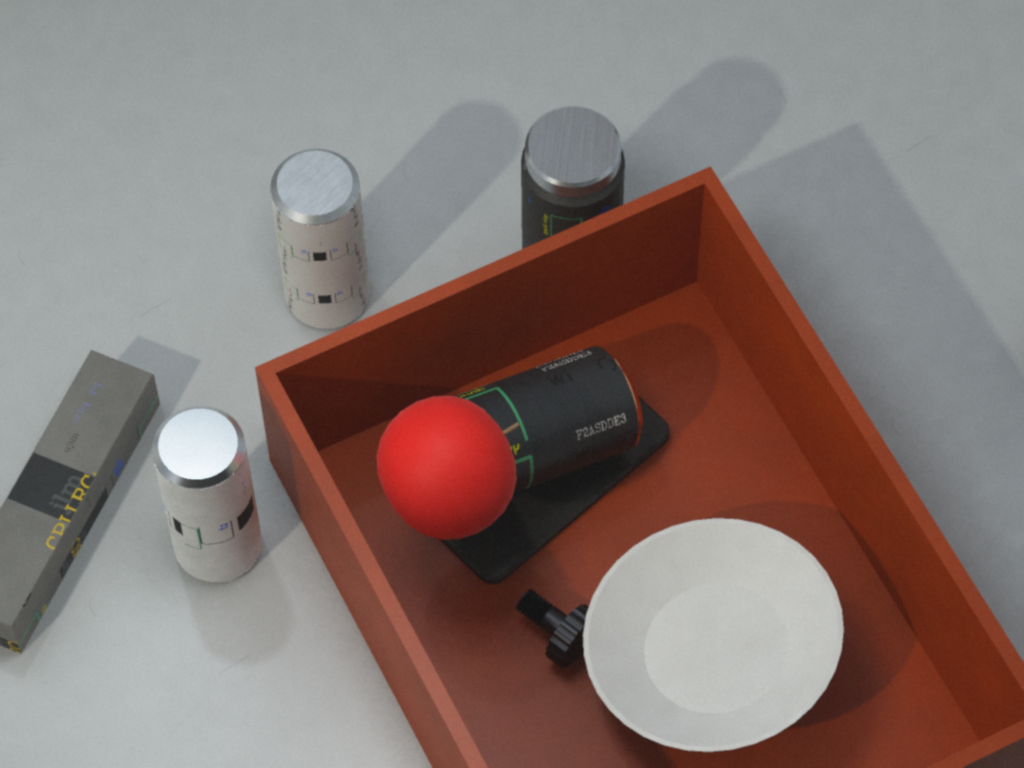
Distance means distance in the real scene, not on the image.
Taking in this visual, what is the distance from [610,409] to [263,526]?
225 millimetres

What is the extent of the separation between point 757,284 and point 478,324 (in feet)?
0.55

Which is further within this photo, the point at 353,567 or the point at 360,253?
the point at 360,253

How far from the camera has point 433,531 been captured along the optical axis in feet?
6.15

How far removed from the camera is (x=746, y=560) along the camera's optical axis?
1.95 m

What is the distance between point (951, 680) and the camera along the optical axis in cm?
194.2

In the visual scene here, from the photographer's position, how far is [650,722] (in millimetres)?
1902

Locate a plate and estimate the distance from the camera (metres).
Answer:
(713, 634), 1.940 metres

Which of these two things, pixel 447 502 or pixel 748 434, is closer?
pixel 447 502

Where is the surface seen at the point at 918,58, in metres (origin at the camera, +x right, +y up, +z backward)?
(0.265, 0.212, -2.169)

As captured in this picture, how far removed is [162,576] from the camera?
199.7 cm

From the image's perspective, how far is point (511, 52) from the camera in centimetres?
217.4

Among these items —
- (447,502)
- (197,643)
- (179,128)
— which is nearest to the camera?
(447,502)

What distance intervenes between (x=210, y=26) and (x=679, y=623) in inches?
21.00

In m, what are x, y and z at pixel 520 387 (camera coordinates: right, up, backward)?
(0.005, -0.002, -1.960)

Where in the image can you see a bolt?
(556, 627)

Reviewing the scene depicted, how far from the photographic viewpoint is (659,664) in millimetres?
1936

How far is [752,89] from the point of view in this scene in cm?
215.9

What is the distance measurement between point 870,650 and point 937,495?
0.11 m
